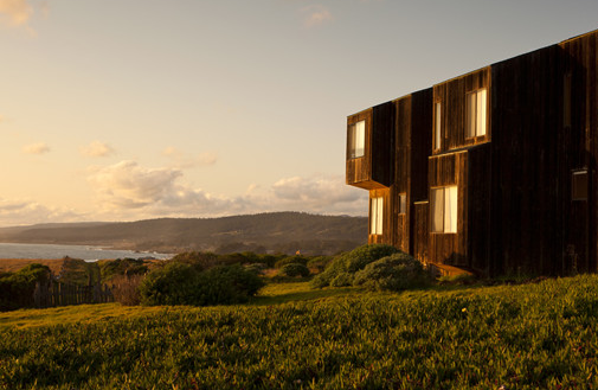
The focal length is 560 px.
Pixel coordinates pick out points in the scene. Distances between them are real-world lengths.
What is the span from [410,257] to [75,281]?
17255 millimetres

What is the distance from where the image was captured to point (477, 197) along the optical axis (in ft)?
68.0

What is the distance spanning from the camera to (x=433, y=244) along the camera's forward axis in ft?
74.2

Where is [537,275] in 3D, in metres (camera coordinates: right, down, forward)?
(8.70, 2.95, 19.93)

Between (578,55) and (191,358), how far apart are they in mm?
17980

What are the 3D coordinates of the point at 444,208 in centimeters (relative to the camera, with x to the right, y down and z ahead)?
(587, 53, 2216)

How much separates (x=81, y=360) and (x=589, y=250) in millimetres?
16655

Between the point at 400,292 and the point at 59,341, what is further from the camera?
the point at 400,292

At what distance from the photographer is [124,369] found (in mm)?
8517

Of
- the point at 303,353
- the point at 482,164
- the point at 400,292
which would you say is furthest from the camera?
the point at 482,164

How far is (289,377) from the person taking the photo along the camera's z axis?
7227 millimetres

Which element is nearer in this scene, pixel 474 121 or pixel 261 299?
pixel 261 299

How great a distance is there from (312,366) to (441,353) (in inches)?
68.6

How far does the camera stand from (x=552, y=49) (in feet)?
68.2

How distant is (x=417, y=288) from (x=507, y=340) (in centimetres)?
1024

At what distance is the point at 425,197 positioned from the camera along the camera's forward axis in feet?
87.0

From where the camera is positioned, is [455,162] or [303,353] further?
[455,162]

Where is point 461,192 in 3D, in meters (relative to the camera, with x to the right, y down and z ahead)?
(6.18, -0.09, 20.92)

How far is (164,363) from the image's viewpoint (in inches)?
328

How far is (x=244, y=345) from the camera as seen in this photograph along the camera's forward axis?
29.0ft

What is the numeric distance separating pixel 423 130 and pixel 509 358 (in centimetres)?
2126

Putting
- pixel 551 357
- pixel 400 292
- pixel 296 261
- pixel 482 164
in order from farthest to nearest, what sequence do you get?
pixel 296 261, pixel 482 164, pixel 400 292, pixel 551 357

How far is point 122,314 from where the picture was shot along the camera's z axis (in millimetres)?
15445
